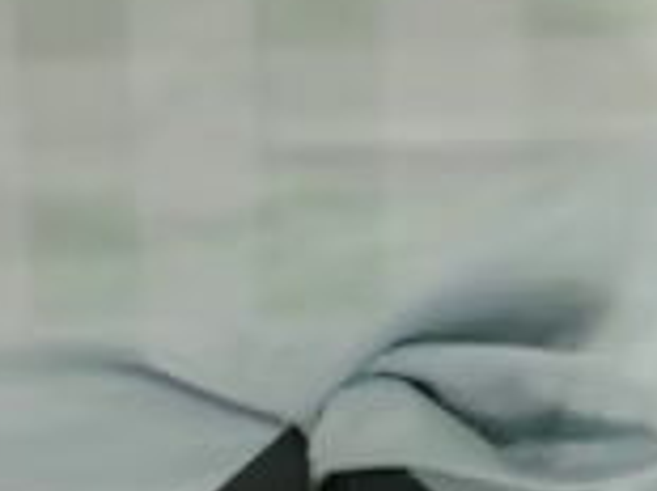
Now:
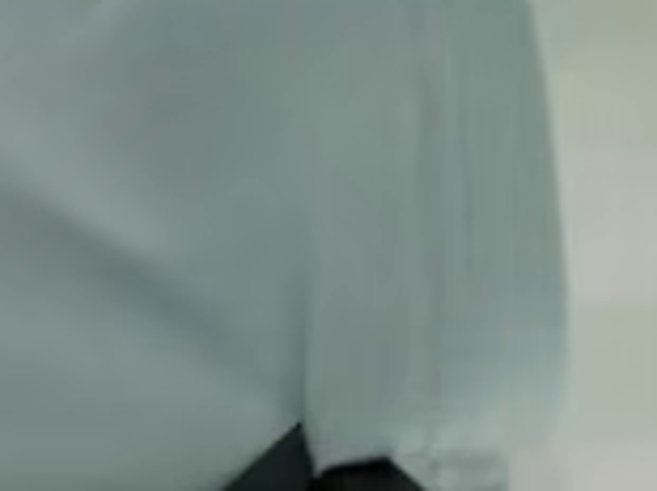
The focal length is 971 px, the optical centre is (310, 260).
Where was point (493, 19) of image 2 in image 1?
out of view
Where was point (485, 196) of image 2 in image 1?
out of view
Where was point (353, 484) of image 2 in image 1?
on the gripper
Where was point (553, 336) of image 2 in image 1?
out of view
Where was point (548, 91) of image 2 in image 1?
out of view
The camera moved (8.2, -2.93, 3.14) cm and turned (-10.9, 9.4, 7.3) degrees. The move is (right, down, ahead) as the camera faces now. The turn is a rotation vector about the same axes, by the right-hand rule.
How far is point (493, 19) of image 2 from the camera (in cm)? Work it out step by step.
In image 1: out of view, so can't triangulate
Depth: about 23.1 cm
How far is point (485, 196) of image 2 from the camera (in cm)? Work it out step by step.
In image 1: out of view, so can't triangulate
Depth: about 24.5 cm
